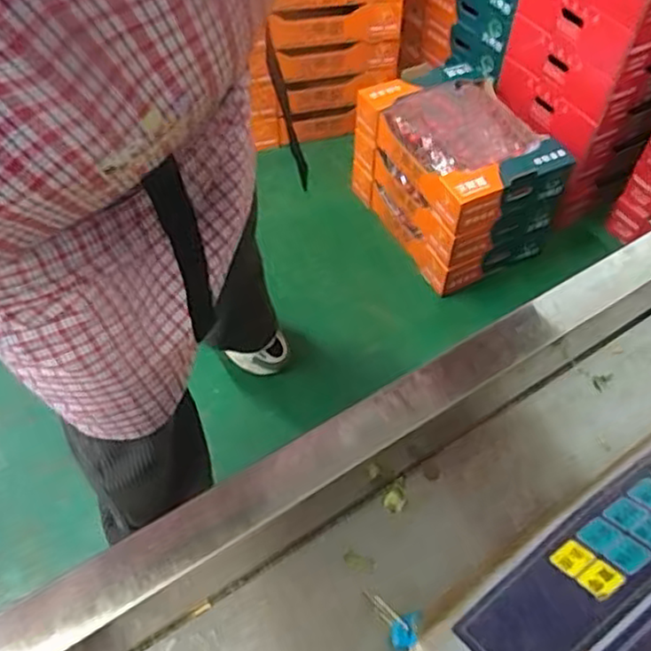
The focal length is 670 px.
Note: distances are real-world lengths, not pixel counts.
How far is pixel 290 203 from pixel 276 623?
1.334 m

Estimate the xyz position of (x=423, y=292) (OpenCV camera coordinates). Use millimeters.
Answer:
(209, -71, 1412)

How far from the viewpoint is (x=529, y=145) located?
49.97 inches

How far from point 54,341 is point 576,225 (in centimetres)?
121.6

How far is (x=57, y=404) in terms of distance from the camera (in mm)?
666

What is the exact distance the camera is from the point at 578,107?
1293 mm

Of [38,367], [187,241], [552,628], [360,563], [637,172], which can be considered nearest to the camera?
[552,628]

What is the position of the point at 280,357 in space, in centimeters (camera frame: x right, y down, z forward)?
(-8.0, 5.9, 124.0)

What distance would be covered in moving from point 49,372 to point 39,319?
67mm

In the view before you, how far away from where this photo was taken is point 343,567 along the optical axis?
309 mm

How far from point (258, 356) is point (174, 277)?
57.6 centimetres

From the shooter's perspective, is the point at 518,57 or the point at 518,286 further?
the point at 518,286

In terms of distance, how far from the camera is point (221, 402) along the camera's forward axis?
1228mm

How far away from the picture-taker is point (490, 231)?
1299 mm

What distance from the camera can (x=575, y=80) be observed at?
4.178 ft

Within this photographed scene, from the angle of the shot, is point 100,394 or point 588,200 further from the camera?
point 588,200

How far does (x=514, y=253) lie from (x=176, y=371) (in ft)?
2.989

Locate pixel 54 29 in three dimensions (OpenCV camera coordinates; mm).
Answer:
(-77, -85, 196)

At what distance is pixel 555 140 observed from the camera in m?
1.321

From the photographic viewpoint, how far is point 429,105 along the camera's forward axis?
133.0cm

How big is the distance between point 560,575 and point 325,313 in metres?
1.109

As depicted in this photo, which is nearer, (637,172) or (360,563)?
(360,563)

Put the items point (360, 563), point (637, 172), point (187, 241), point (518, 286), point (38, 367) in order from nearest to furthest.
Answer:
point (360, 563) → point (187, 241) → point (38, 367) → point (637, 172) → point (518, 286)
